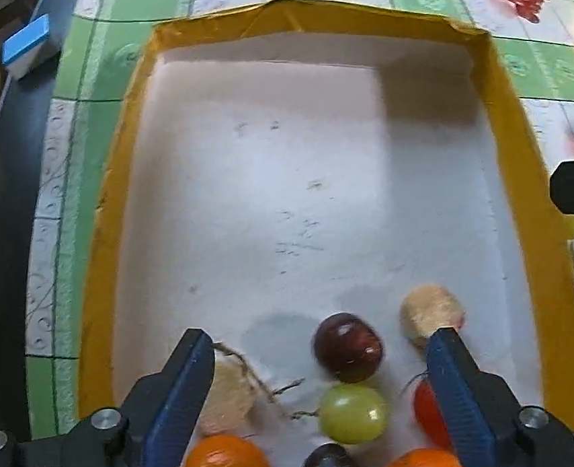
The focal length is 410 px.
viewer distance to the surface at 60,335: 6.6 in
3D distance between the surface at 562,442 and the surface at 223,184: 6.9 in
range offset the surface at 223,184 behind the surface at 562,442: 5.4 in
the surface at 391,73 vs the surface at 231,15 closest: The surface at 231,15
